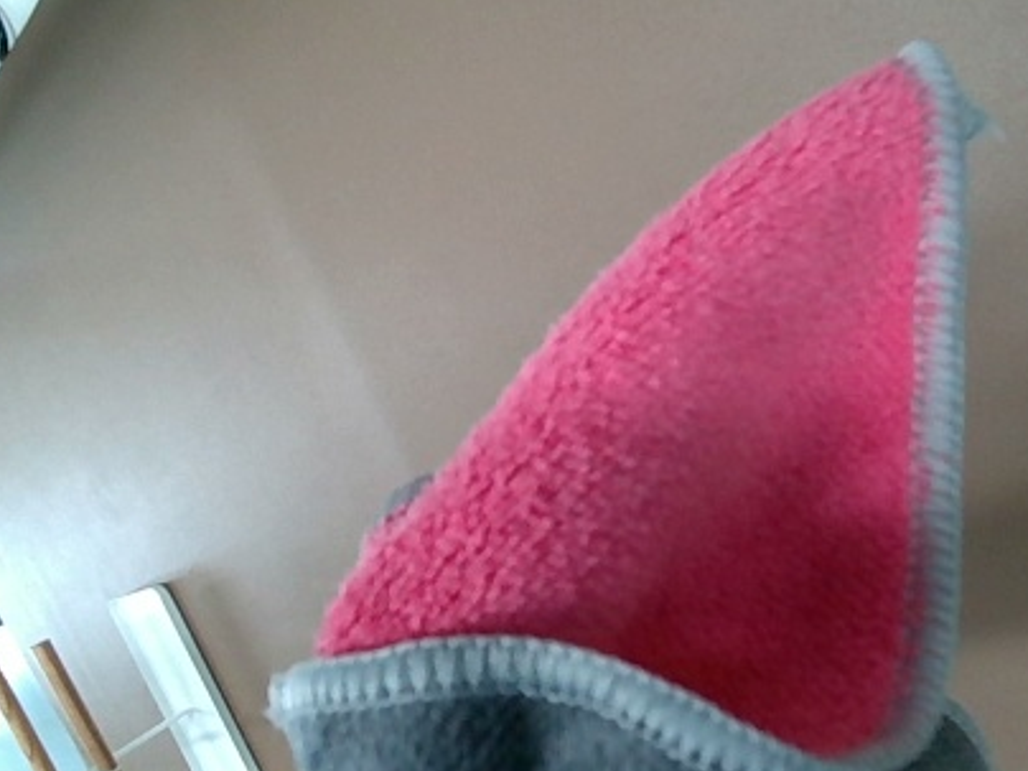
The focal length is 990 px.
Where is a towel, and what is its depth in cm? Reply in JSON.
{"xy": [642, 601], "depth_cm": 11.2}
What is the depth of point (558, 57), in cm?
44.1
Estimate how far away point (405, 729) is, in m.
0.102
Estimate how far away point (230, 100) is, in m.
0.584
